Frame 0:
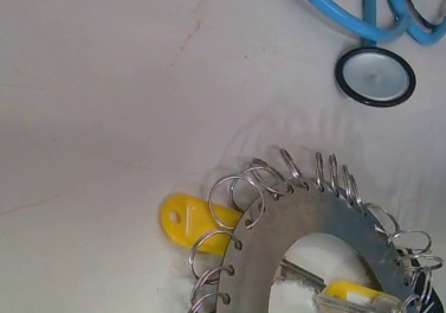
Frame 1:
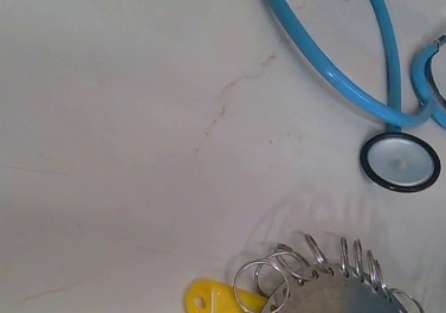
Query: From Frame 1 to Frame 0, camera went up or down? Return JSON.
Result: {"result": "down"}
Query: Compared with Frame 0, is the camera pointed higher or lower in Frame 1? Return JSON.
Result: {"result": "higher"}
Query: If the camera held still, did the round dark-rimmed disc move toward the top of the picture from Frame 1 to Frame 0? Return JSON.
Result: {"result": "yes"}
